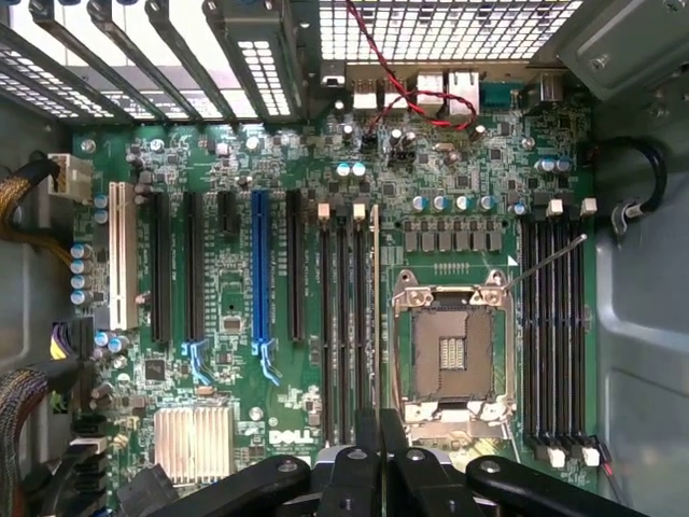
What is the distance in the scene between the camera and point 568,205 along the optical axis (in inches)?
10.13

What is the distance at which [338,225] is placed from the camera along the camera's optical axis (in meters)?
0.251

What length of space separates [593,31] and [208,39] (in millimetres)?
167

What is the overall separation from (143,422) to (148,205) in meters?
0.133

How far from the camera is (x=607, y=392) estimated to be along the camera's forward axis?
25.4cm

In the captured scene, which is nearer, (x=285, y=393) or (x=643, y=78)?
(x=643, y=78)

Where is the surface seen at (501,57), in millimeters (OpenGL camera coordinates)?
(83, 109, -222)

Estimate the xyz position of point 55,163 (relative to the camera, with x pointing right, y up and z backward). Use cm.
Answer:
(-14.9, 5.2, -21.6)

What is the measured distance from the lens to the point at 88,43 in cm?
16.8

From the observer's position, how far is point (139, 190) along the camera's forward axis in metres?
0.249

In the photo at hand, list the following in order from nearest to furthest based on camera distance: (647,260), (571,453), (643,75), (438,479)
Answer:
(438,479)
(643,75)
(647,260)
(571,453)

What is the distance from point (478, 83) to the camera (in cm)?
23.2

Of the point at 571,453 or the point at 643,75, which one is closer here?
the point at 643,75

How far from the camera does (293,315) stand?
0.828 ft

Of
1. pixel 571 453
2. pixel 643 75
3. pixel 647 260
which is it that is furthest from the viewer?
pixel 571 453

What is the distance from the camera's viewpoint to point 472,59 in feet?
0.740

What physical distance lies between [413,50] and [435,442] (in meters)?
0.226

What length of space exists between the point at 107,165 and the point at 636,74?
28.7 cm

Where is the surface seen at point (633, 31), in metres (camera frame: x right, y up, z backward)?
(0.118, 0.094, -0.171)

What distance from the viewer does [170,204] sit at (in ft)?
0.849

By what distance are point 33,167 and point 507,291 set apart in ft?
0.862

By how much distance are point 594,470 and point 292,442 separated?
0.190 m

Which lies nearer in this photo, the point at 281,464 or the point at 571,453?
the point at 281,464
